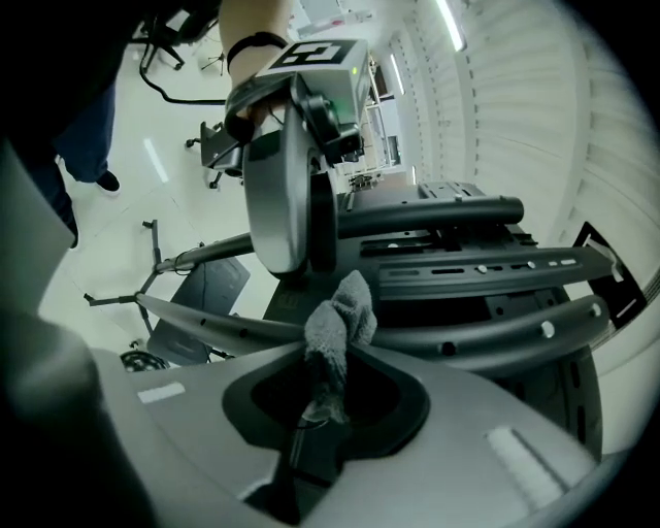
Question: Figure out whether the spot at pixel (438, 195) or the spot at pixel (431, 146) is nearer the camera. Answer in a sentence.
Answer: Of the spot at pixel (431, 146) and the spot at pixel (438, 195), the camera is closer to the spot at pixel (438, 195).

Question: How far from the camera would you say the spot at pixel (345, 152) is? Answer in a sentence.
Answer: In camera coordinates, the spot at pixel (345, 152) has a depth of 12.7 cm.

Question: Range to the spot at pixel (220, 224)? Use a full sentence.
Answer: The distance from the camera to the spot at pixel (220, 224) comes out to 114.3 cm.

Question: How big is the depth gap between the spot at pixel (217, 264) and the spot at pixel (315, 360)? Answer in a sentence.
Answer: The spot at pixel (217, 264) sits deeper in the scene than the spot at pixel (315, 360), by 46.9 cm.

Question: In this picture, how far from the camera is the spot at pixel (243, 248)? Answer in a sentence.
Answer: In camera coordinates, the spot at pixel (243, 248) has a depth of 33.9 cm.

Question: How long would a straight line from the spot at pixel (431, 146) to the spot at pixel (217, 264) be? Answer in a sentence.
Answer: The estimated distance from the spot at pixel (217, 264) to the spot at pixel (431, 146) is 457.8 cm.

